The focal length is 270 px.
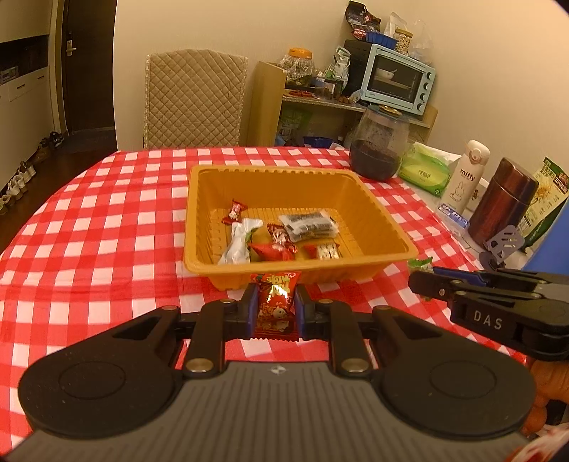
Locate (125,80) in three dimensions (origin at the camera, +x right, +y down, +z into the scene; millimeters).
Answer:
(-731, -694, 988)

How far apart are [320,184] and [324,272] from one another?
185 mm

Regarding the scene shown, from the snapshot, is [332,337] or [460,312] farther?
[460,312]

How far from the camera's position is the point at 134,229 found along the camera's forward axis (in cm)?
33.8

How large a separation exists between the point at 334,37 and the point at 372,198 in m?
1.222

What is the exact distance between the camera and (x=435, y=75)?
1084mm

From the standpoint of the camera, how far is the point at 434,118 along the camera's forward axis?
3.848 feet

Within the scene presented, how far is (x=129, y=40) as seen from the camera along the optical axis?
86.8 cm

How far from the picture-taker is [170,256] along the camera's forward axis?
0.312 meters

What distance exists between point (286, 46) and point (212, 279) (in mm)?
1277

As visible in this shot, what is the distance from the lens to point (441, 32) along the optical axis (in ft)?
3.044

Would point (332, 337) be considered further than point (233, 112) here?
No

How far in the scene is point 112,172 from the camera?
44.3cm

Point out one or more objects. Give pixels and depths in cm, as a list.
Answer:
- table (107, 220): 33.9 cm
- orange tray (377, 220): 36.4 cm
- red snack packet (276, 302): 14.2 cm

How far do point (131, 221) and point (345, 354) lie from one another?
369mm

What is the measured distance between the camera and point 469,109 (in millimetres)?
940

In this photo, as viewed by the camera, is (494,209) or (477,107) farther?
(477,107)

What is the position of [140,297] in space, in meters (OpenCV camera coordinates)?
(-0.152, 0.081, 0.258)
